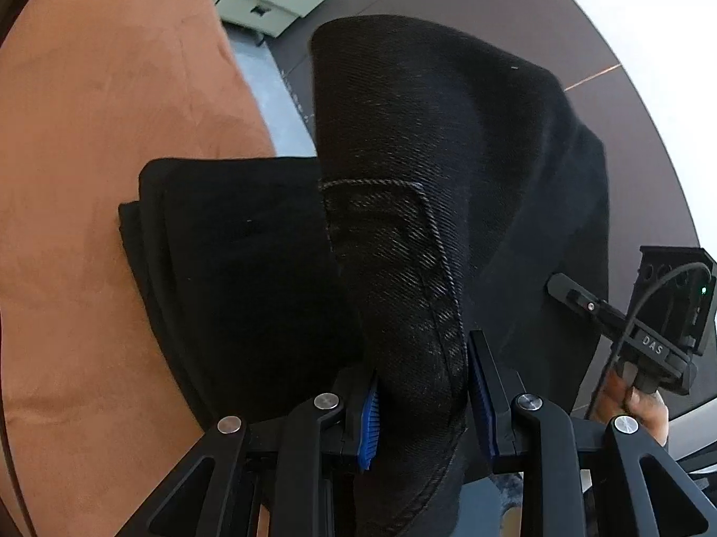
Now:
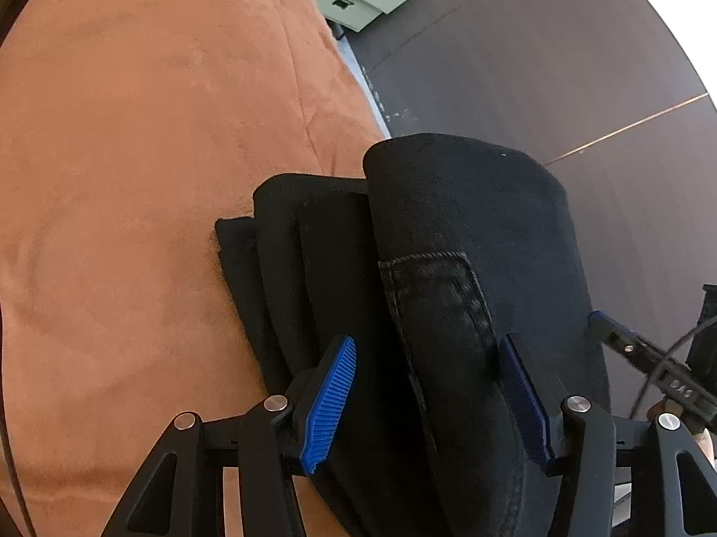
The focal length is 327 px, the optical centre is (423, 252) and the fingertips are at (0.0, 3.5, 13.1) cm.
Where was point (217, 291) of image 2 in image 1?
[119, 263]
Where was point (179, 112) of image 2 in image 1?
[86, 131]
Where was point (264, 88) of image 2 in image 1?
[158, 98]
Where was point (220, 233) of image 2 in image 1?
[121, 215]
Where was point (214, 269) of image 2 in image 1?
[117, 245]
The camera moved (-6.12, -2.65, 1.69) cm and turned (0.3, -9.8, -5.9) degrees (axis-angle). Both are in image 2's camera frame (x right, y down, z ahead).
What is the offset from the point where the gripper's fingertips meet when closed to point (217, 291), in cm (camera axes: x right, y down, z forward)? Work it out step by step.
Same point in image 1: (119, 263)
Lens distortion: too large to triangulate
Estimated depth ~ 16.8 cm
Right of the camera ~ -12.5 cm
Down from the camera ~ 2.3 cm
From the fingertips = (right, down, depth) - fingertips = (-12.5, 2.3, 16.8) - (0.0, 3.5, 13.1) = (-12.5, -1.2, 3.7) cm
Is that point where the fingertips would close? no
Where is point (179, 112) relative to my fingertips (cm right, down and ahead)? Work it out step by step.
Same point in image 1: (86, 131)
Lens distortion: too large to triangulate
Estimated depth ~ 16.7 cm
Right of the camera ~ -17.4 cm
Down from the camera ~ -10.0 cm
From the fingertips = (right, down, depth) - fingertips = (-17.4, -10.0, 16.7) - (0.0, 3.5, 13.1) = (-17.4, -13.5, 3.6) cm
Is that point where the fingertips would close? no
